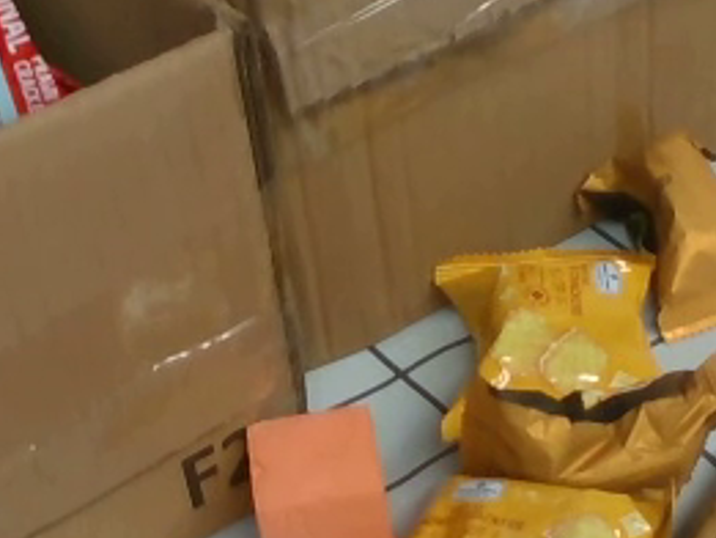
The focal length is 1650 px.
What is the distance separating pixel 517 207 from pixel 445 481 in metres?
0.12

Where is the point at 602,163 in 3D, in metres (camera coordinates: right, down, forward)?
(0.084, -0.036, 0.570)

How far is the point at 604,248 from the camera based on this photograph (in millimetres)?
573

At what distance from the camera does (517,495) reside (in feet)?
1.46

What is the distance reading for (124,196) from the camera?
408mm

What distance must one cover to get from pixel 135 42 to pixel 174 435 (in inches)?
4.27

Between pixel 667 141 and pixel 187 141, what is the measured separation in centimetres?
20.9

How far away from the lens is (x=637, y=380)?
48.7 cm

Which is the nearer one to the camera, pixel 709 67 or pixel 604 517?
pixel 604 517

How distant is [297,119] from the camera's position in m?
0.48

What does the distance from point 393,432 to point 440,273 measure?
6.0 centimetres

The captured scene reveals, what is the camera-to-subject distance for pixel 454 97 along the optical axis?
1.674 ft

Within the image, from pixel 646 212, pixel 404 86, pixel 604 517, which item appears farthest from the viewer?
pixel 646 212

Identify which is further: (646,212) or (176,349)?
(646,212)

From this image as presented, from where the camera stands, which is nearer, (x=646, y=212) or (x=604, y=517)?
(x=604, y=517)

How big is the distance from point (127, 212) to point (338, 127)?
9.7cm

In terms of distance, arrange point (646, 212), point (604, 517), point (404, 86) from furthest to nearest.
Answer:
point (646, 212), point (404, 86), point (604, 517)

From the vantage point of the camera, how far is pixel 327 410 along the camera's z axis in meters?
0.48

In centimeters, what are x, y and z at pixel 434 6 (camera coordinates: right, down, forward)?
(2.2, -7.4, 48.3)

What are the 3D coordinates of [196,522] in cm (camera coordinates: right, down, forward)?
(-4.7, 7.4, 47.9)

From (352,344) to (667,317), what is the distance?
0.10 meters

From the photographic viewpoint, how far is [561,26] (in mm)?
524

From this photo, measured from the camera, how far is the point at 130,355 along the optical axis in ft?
1.42
